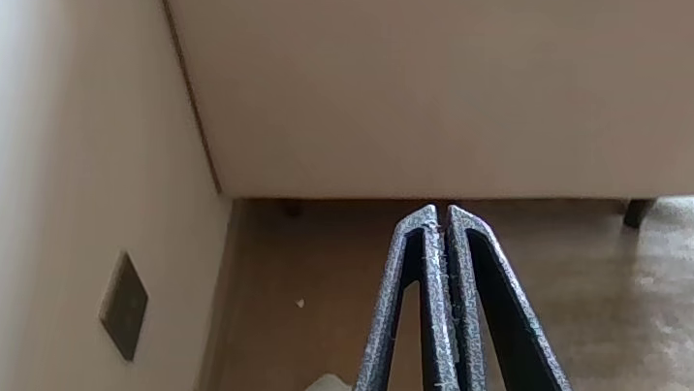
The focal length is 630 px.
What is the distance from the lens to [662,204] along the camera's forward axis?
1208 millimetres

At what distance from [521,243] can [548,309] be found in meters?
0.15

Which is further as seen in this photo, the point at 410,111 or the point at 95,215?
the point at 410,111

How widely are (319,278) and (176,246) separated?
1.120ft

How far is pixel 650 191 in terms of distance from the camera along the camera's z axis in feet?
3.34

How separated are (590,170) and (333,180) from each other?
1.342ft

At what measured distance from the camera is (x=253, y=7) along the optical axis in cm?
81.6

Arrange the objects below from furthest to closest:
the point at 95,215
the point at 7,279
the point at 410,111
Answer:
1. the point at 410,111
2. the point at 95,215
3. the point at 7,279

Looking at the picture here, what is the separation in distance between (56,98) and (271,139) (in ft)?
1.45

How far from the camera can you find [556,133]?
0.94 metres

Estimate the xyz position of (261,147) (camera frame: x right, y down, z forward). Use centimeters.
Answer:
(-12.9, -6.9, 97.8)

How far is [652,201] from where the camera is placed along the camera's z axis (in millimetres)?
1141

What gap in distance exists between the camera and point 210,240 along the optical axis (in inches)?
39.69

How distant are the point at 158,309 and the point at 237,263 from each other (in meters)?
0.36

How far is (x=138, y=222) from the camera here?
712 millimetres

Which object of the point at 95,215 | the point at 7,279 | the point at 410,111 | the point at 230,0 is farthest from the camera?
the point at 410,111

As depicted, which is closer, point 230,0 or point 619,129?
point 230,0

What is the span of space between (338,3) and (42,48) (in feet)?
1.26

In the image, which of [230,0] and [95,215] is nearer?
[95,215]

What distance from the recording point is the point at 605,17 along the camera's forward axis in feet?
2.64

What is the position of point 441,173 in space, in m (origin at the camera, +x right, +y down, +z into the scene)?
(0.151, -0.033, 1.005)

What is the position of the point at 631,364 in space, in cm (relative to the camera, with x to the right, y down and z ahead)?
(45.8, 27.1, 96.5)

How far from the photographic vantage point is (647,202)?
113.1 cm
